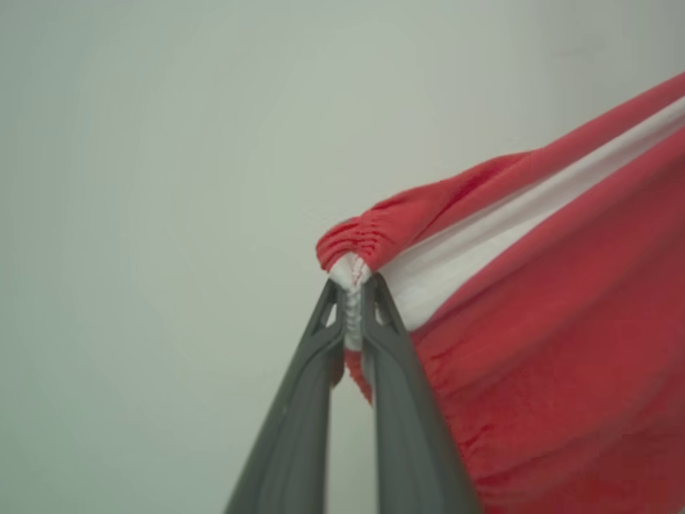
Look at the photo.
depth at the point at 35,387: 0.353 m
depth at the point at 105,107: 0.366 m
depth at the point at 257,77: 0.405 m
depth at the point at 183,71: 0.386 m
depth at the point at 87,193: 0.360 m
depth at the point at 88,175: 0.361 m
